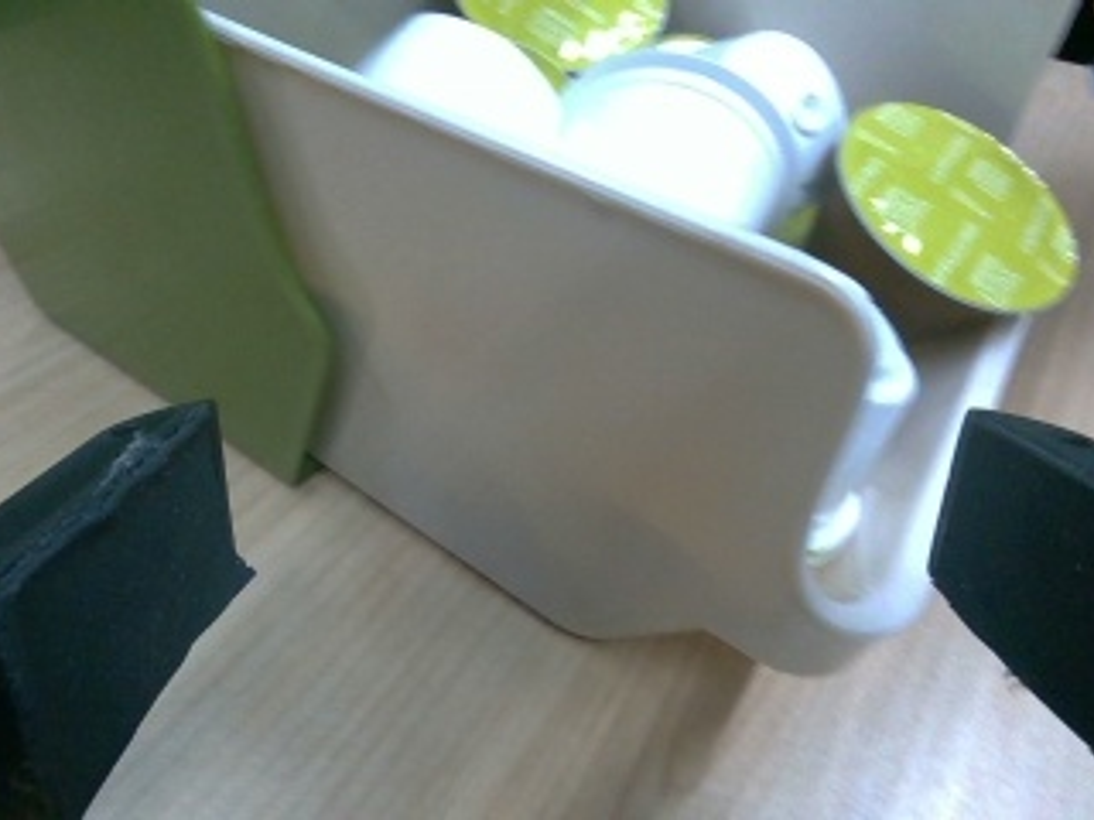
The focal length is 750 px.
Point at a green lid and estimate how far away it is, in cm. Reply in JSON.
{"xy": [958, 210], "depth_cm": 14.4}
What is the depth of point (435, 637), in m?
0.165
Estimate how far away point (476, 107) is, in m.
0.132
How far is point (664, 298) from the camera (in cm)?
8.5
